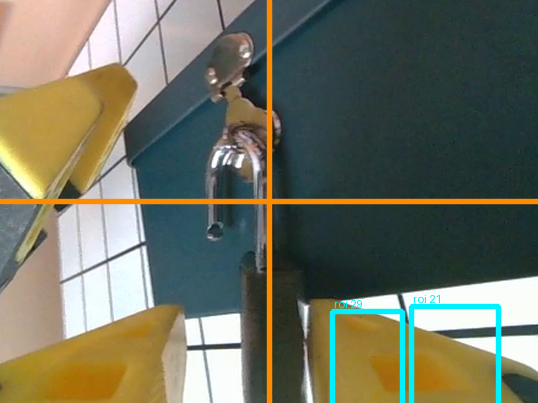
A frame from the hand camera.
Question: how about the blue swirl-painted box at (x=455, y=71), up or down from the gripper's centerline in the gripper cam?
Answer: Aiming the end effector at the blue swirl-painted box at (x=455, y=71) requires, in the camera image, a move up.

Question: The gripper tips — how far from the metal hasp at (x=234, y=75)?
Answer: From the end effector fingertips to the metal hasp at (x=234, y=75) it is 6.4 cm.

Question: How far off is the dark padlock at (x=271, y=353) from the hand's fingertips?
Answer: Distance from the fingertips to the dark padlock at (x=271, y=353): 0.7 cm.

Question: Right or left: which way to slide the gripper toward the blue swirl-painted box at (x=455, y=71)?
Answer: In this image, the blue swirl-painted box at (x=455, y=71) sits on the gripper's right.

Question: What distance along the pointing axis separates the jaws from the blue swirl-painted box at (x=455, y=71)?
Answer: The gripper's remaining advance to be level with the blue swirl-painted box at (x=455, y=71) is 1.2 cm.

